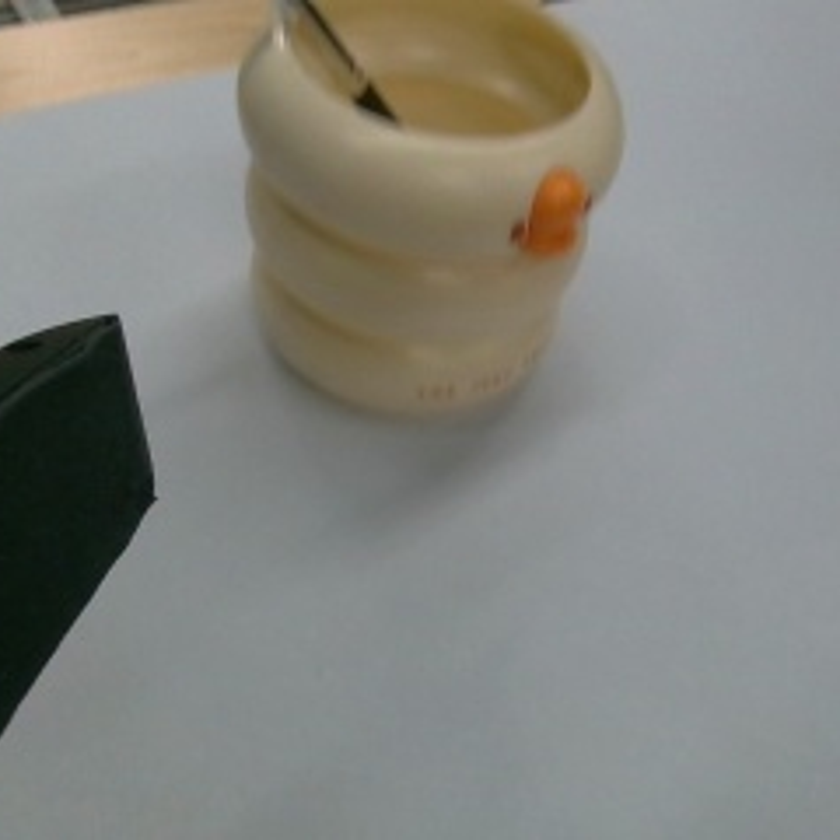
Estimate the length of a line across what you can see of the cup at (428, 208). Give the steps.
Actual span ≈ 9.1 cm
Endpoints: (246, 208), (589, 208)
Apparent span = 589 - 246 = 343 px
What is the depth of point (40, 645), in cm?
7.0
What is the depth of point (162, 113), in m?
0.314
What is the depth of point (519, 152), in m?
0.175
